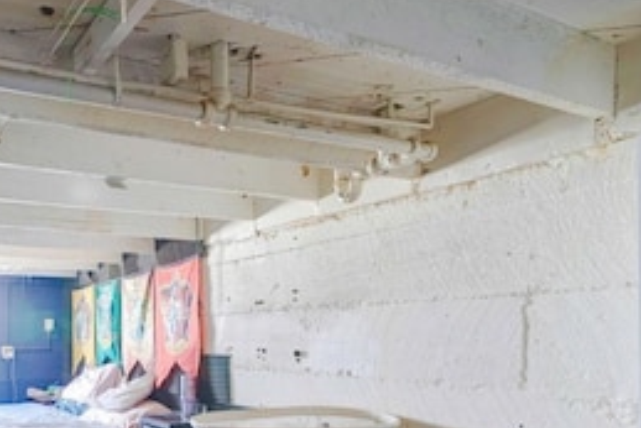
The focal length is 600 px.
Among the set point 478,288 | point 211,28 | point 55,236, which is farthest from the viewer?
point 55,236

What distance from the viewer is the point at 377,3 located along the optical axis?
157 cm

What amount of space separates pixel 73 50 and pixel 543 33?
1.31m

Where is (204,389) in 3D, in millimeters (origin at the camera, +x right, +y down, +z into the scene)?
(-779, 1185, 3903)

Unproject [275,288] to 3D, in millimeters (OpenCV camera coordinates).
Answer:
(-280, 435, 3499)

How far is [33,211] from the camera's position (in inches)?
139

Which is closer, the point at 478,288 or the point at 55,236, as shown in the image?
the point at 478,288

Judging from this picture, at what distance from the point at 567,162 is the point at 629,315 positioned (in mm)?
545

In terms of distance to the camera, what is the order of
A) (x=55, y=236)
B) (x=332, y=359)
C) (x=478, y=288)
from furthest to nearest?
1. (x=55, y=236)
2. (x=332, y=359)
3. (x=478, y=288)

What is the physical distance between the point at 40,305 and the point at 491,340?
557 cm

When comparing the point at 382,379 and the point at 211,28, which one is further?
the point at 382,379

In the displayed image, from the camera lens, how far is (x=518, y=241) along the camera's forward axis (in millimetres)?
2458

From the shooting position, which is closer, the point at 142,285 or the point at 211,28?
the point at 211,28

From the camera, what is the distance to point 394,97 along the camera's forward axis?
2519mm

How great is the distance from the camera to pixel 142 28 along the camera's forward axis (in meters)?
1.76

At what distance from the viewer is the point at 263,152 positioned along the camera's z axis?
2.53 m

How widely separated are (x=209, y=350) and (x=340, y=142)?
6.90 ft

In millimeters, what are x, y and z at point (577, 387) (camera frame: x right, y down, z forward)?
(771, 581, 2210)

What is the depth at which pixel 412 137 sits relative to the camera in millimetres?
2676

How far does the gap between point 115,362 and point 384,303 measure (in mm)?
3046

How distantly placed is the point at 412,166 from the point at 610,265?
83cm

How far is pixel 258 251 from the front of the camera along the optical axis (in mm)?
3693

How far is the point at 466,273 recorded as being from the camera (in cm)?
258
